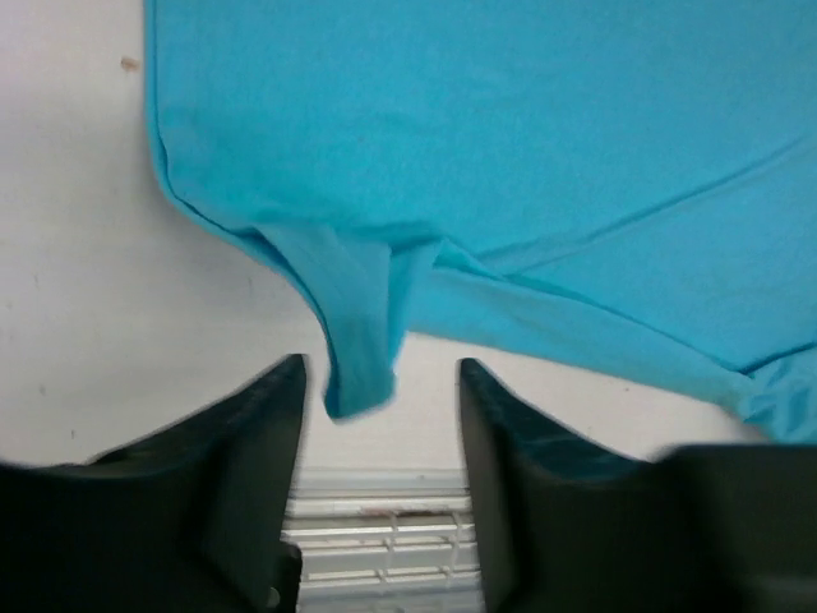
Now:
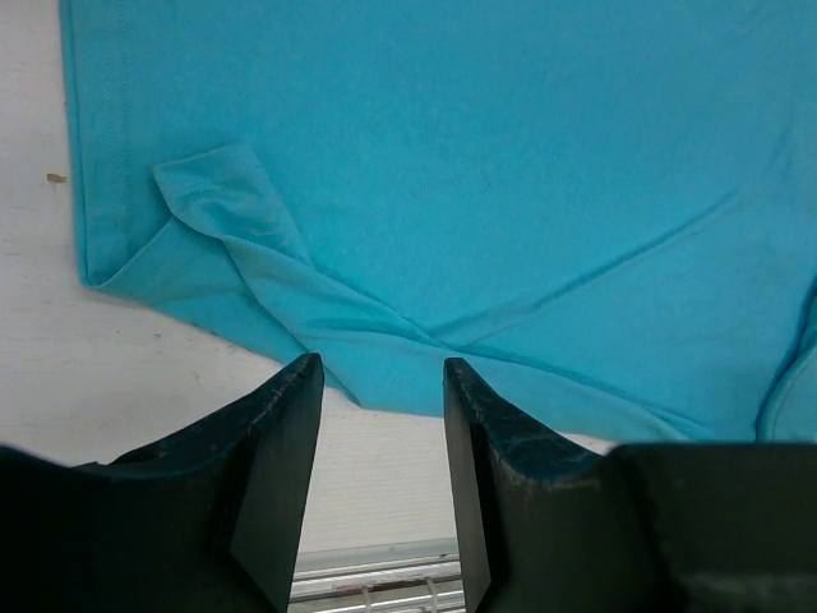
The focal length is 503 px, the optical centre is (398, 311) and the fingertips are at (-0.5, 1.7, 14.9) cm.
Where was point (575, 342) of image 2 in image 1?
[623, 280]
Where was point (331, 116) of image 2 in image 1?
[402, 22]
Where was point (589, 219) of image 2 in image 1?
[649, 152]
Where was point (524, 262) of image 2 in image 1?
[580, 192]
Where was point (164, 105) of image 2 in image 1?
out of view
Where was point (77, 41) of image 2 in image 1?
out of view
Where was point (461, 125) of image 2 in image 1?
[530, 42]
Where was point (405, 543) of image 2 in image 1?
[435, 471]
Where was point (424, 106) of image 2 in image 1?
[495, 19]
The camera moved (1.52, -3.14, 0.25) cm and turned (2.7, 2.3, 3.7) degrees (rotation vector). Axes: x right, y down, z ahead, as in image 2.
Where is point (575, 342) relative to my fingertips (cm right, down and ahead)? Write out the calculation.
Same point in image 1: (623, 280)
Lens distortion: small
Without the rotation = (623, 280) rotated by (-2.7, -2.3, -3.7) degrees = (597, 291)
Shift in y = 291 − 342 = -51 px
Pixels from centre = 291 − 311 = -20 px
Depth = (focal length × move down − pixels from centre × move ahead) ÷ shift = (503 × (-3.14) − (-20) × 0.25) ÷ (-51) = (-1579.42 − (-5)) ÷ (-51) = -1574.42 ÷ (-51) = 30.9 cm
Right of the camera = (x − centre x) × depth ÷ focal length = (575 − 398) × 30.9 ÷ 503 = 10.9 cm
Down from the camera = (y − centre y) × depth ÷ focal length = (342 − 311) × 30.9 ÷ 503 = 1.9 cm
From the fingertips = (right, down, depth) − fingertips = (10.9, 1.9, 30.9) − (-0.5, 1.7, 14.9) = (11.4, 0.2, 16.0) cm
If I closed now, would that point be between the fingertips? no
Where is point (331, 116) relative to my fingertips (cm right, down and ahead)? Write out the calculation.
Same point in image 1: (402, 22)
Lens distortion: small
Without the rotation = (402, 22) rotated by (-2.7, -2.3, -3.7) degrees = (365, 53)
Shift in y = 53 − 116 = -63 px
Pixels from centre = 53 − 311 = -258 px
Depth = (focal length × move down − pixels from centre × move ahead) ÷ shift = (503 × (-3.14) − (-258) × 0.25) ÷ (-63) = (-1579.42 − (-64.5)) ÷ (-63) = -1514.92 ÷ (-63) = 24.0 cm
Right of the camera = (x − centre x) × depth ÷ focal length = (331 − 398) × 24.0 ÷ 503 = -3.2 cm
Down from the camera = (y − centre y) × depth ÷ focal length = (116 − 311) × 24.0 ÷ 503 = -9.3 cm
From the fingertips = (right, down, depth) − fingertips = (-3.2, -9.3, 24.0) − (-0.5, 1.7, 14.9) = (-2.7, -11.0, 9.1) cm
If I closed now, would that point be between the fingertips? no
